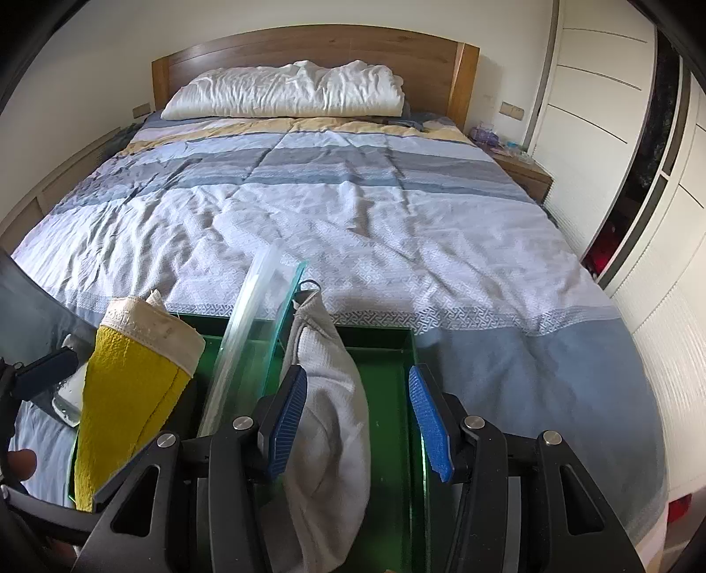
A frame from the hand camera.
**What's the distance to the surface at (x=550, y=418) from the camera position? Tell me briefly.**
Maybe 20.3 cm.

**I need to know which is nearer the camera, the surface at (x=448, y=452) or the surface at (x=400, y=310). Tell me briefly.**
Closer: the surface at (x=448, y=452)

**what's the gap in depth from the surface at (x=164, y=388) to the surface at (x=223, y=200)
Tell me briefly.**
It's 28.8 cm deeper.

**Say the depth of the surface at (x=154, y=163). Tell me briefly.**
Somewhere near 62.2 cm.

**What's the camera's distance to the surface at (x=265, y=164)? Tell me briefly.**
About 55.2 cm from the camera.

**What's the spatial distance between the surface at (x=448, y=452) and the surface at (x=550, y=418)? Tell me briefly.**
Around 22.3 cm.

